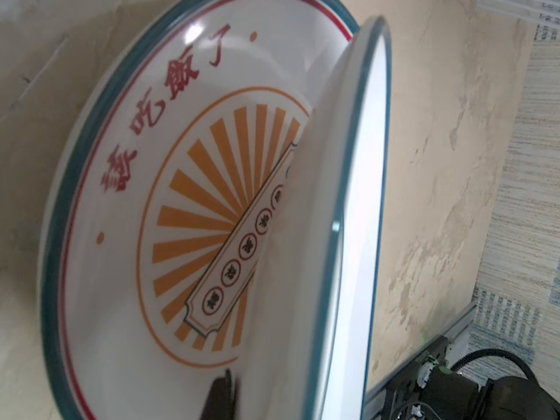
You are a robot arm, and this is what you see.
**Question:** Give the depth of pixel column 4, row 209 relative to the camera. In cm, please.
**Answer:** About 10.7 cm.

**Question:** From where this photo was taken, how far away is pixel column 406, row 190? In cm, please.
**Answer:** About 35.5 cm.

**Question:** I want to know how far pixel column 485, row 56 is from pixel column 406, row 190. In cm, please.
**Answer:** About 22.2 cm.

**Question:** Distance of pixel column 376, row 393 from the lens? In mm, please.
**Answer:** About 418 mm.

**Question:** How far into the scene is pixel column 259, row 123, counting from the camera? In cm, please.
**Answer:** About 16.0 cm.

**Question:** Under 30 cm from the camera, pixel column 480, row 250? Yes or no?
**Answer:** No.

